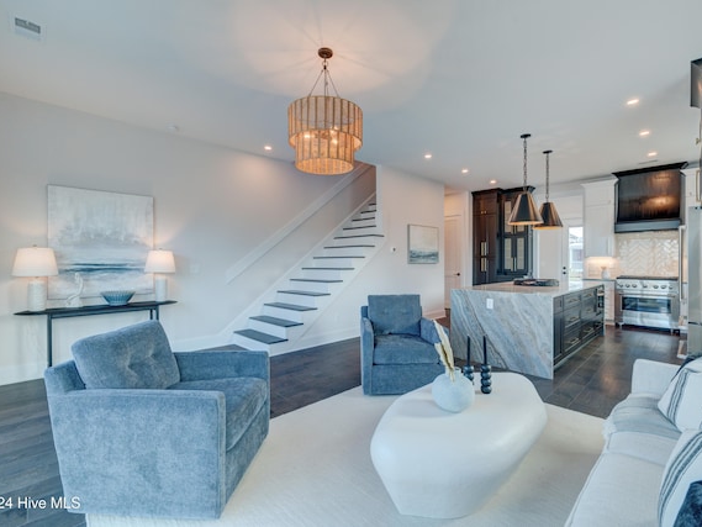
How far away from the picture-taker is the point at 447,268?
8685 mm

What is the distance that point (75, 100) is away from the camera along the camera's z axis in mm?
3742

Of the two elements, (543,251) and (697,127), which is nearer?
(697,127)

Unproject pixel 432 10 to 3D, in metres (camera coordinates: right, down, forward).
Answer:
(0.54, -1.67, 2.28)

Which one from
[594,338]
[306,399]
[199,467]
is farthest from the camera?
[594,338]

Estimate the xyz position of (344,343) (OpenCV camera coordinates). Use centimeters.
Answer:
(-8, 119, 518)

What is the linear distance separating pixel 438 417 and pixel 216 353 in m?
1.56

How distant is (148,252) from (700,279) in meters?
6.36

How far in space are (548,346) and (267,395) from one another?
2887 millimetres

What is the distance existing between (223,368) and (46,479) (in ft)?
3.60

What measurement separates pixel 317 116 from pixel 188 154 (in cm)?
294

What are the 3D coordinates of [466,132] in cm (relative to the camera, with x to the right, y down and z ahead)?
(151, -170, 448)

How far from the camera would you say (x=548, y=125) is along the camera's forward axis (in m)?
4.19

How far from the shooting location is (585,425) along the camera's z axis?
8.29 feet

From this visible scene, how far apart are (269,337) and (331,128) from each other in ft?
10.3

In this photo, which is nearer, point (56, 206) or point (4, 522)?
point (4, 522)

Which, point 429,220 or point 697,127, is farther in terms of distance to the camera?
point 429,220

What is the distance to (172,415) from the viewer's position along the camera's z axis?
1667mm

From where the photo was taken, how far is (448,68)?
2964 mm

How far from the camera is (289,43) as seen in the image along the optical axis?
2.66 m

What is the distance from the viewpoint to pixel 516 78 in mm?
3118

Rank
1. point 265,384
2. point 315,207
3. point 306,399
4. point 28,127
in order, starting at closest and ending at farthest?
point 265,384 < point 306,399 < point 28,127 < point 315,207

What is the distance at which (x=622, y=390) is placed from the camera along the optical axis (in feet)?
10.4
